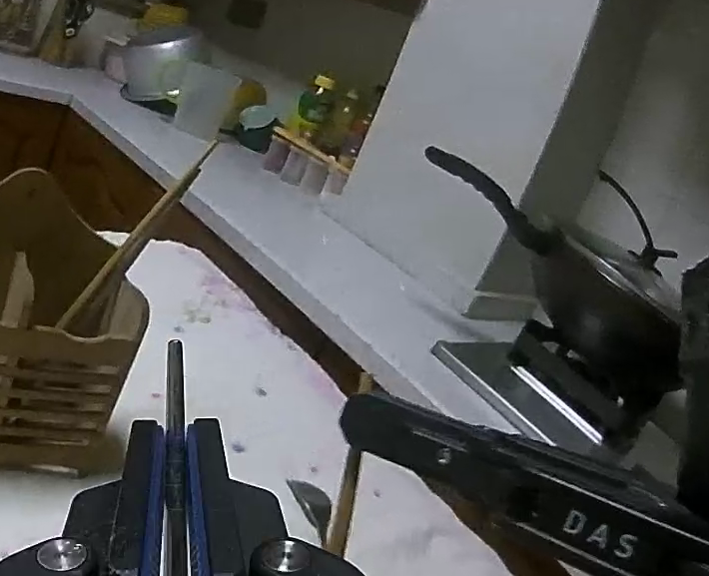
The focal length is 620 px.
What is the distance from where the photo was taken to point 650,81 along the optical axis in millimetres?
1005

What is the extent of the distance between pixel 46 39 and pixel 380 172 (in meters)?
1.079

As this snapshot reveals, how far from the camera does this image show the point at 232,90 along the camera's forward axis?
4.354 ft

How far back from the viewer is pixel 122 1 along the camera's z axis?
5.625 ft

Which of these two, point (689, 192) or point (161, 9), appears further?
point (161, 9)

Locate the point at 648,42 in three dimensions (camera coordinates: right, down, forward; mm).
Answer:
(585, -436, 1003)

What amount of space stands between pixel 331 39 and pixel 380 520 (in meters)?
1.308

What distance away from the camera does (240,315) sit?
0.697 m

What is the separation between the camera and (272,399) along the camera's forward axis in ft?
1.909

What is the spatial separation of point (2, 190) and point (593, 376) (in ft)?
2.346

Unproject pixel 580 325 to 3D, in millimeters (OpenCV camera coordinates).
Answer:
(291, 46, 744)

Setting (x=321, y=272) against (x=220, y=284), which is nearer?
(x=220, y=284)

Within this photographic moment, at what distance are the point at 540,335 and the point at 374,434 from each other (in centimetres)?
66.6

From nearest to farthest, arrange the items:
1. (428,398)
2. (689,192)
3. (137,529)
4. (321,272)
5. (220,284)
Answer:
(137,529) < (428,398) < (220,284) < (321,272) < (689,192)

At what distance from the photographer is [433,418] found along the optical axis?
196mm

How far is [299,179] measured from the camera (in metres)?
1.249

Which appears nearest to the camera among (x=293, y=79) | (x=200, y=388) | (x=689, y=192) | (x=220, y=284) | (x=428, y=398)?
(x=200, y=388)

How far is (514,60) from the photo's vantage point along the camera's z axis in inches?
36.50

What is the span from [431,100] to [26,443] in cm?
87.8

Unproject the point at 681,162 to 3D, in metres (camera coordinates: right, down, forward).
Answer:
(0.603, -0.211, 0.979)

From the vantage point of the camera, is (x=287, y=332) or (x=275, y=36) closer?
(x=287, y=332)

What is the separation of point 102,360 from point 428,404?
0.376m

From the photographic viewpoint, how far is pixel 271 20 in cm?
164.7
